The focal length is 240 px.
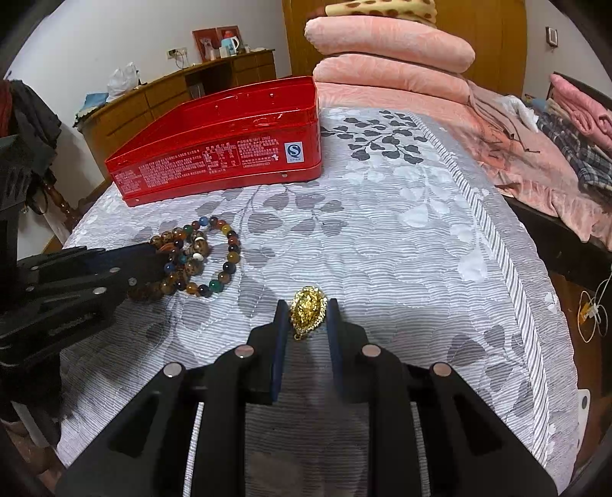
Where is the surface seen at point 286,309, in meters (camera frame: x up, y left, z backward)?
(-0.028, 0.010, -0.110)

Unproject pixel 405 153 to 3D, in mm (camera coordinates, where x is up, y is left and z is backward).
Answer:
(111, -111, -234)

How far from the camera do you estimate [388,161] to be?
223mm

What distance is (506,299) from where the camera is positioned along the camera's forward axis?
110 millimetres

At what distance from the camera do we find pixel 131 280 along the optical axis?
10.7 cm

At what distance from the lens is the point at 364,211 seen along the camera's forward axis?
0.173 meters

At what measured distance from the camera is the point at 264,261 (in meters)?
0.152

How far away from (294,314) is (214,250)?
8.2 centimetres

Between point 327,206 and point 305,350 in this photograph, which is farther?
point 327,206

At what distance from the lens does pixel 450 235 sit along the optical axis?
0.493 ft

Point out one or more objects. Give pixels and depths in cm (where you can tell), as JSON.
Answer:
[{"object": "tin", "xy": [214, 160], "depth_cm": 19.0}, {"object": "bracelets", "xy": [231, 248]}, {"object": "gold pendant", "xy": [307, 312], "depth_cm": 12.0}]

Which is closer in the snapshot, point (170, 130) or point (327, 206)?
point (327, 206)

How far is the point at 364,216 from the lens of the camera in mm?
171

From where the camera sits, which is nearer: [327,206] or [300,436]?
[300,436]

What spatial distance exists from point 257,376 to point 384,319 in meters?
0.078

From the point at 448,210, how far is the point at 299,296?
141 millimetres

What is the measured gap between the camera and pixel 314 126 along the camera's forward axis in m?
0.174

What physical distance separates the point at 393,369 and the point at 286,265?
0.321 feet
